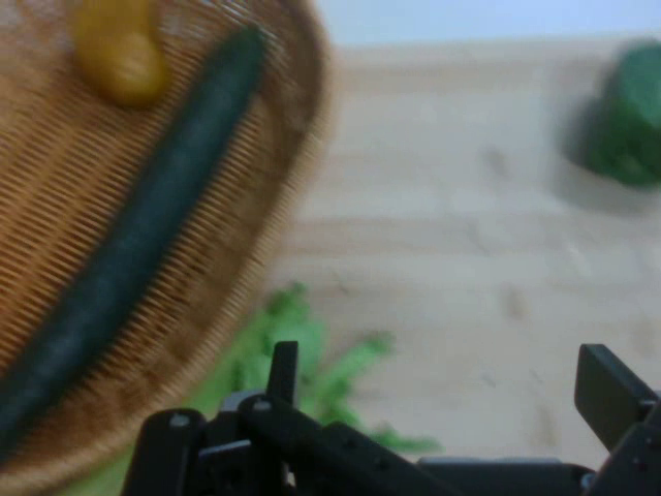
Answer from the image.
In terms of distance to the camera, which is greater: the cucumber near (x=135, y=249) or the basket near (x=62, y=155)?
basket
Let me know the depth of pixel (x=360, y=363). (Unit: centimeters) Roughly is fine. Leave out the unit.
37
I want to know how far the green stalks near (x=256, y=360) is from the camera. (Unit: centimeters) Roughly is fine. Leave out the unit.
36
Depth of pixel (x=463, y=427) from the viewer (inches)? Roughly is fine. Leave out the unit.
14
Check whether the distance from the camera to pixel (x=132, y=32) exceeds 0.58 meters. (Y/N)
N
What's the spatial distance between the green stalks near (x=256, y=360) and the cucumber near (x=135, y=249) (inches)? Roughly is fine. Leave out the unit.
4
